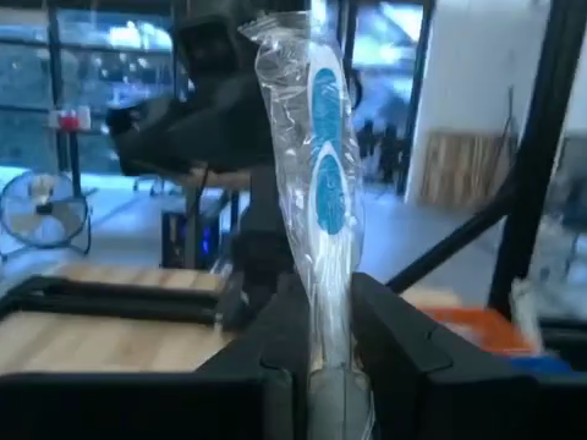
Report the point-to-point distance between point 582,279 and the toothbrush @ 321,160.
approx. 3.63 m
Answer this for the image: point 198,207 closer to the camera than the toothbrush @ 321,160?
nope
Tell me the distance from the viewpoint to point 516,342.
approx. 0.50 m
